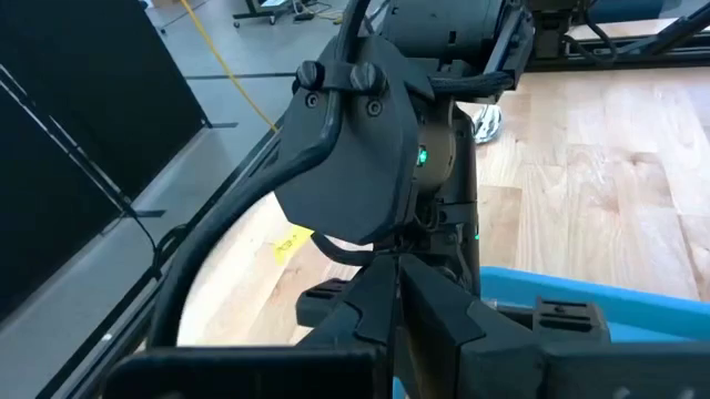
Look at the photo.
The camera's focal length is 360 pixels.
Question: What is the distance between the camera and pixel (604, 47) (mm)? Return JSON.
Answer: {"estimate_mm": 565}

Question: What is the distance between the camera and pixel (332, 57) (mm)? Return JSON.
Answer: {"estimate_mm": 137}

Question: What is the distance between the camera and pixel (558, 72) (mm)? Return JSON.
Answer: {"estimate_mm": 574}

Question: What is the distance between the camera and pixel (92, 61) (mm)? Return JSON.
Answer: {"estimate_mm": 1912}

